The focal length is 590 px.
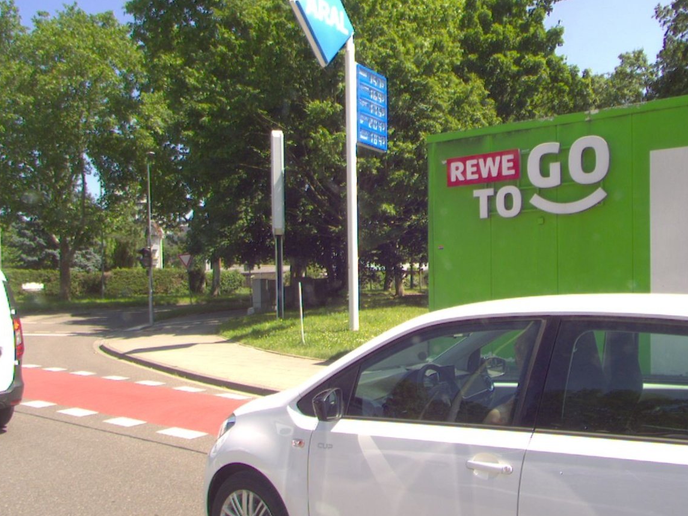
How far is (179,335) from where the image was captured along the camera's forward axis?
1735cm

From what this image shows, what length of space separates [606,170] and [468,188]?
7.37 ft

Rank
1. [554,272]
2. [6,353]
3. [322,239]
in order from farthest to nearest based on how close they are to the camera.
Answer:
[322,239]
[554,272]
[6,353]

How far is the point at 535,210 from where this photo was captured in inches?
356

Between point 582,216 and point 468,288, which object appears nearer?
point 582,216

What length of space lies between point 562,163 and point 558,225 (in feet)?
2.92

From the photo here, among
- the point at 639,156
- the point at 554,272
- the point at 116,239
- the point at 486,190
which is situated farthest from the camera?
the point at 116,239

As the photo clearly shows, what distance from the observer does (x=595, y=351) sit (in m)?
2.31

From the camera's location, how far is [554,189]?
8.90 meters

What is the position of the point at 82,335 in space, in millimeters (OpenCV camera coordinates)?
(-8395, 2451, 19874)

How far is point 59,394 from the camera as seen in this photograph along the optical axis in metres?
8.86

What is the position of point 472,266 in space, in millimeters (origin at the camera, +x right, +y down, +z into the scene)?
(2160, 125, 9740)

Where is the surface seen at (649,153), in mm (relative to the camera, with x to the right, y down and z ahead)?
(4331, -1430, 8087)

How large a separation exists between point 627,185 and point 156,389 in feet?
24.8

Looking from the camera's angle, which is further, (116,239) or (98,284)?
(116,239)

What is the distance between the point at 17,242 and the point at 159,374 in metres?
59.1

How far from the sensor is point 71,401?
8.22m

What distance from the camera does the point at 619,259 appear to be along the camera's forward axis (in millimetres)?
8296

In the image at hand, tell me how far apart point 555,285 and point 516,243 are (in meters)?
0.90

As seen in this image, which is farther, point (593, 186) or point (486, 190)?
point (486, 190)

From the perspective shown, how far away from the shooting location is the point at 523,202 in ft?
29.9

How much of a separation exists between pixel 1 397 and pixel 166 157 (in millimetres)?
42784

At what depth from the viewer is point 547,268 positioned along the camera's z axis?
29.3 ft
